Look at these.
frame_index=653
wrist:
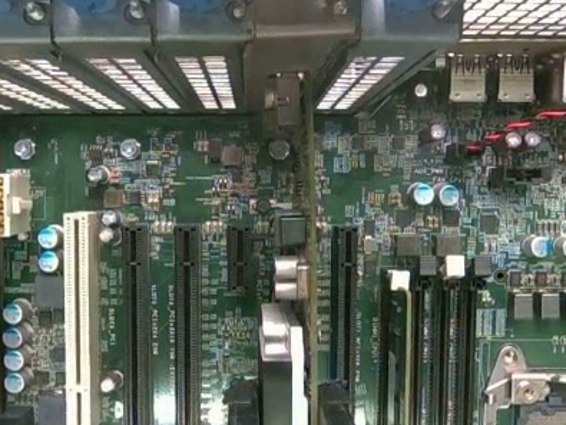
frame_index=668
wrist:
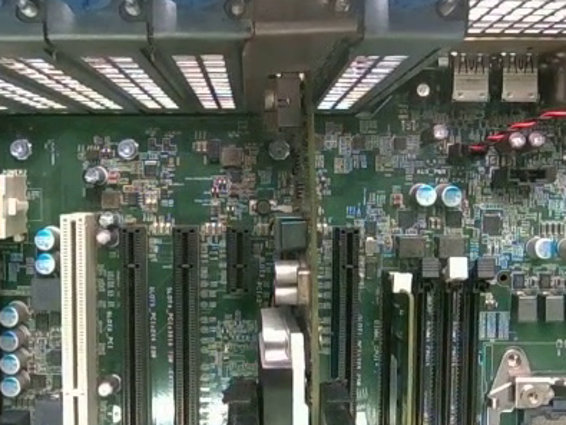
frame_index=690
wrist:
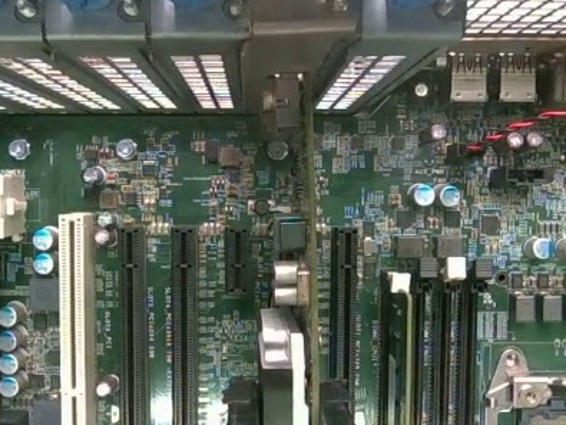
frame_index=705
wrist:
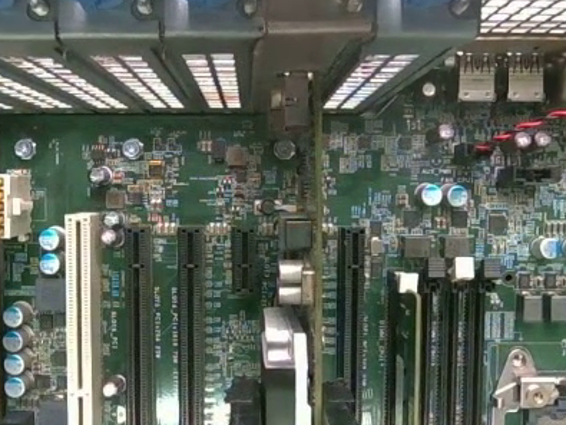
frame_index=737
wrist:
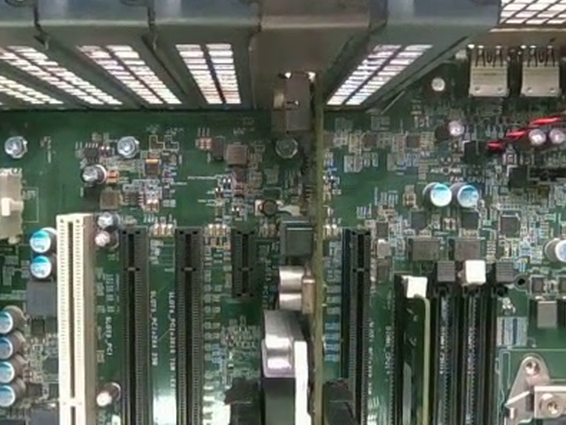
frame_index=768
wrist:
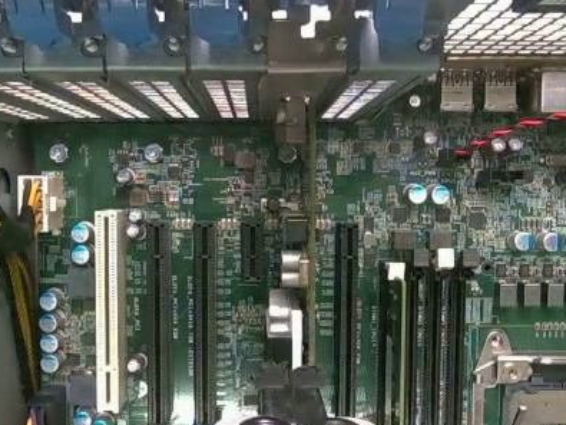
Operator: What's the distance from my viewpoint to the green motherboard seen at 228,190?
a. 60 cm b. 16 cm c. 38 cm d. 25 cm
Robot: d
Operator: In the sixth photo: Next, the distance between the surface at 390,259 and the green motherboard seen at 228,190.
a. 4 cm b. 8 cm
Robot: b
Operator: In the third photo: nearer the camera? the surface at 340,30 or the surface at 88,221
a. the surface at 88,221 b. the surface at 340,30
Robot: b
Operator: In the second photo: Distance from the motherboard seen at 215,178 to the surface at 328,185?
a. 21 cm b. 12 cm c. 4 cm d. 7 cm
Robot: c
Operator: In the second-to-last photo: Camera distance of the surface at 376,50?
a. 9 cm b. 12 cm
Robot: b
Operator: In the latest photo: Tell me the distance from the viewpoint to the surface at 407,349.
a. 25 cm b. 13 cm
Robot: a
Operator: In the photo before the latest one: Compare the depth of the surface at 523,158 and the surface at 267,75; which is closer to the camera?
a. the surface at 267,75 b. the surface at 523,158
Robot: a
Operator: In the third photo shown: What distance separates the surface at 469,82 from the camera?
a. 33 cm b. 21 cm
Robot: b
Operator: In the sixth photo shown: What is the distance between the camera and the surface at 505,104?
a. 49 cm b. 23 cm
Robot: b
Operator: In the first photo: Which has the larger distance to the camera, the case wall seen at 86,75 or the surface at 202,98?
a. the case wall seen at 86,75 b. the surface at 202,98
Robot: b
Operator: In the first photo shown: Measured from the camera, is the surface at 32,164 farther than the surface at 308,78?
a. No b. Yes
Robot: b
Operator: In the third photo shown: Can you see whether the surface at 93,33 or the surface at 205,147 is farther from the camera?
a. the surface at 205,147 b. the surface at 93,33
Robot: a
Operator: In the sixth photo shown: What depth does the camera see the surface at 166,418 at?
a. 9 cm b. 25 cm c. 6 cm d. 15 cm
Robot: b
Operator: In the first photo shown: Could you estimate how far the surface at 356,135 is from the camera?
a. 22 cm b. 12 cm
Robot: a
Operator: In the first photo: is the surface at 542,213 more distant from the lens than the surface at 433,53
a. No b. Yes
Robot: b
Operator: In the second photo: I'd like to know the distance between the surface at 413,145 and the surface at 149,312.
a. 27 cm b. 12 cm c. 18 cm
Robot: b
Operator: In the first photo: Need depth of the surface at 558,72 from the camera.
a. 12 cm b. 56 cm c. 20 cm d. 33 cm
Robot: c
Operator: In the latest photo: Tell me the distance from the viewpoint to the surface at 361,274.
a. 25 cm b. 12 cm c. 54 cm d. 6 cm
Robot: a
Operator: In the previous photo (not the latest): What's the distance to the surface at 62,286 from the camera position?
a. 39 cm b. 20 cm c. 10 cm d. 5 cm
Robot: b
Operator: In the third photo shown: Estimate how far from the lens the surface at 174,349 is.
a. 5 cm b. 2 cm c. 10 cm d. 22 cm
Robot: d
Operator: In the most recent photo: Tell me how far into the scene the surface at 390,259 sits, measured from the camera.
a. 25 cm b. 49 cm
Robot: a
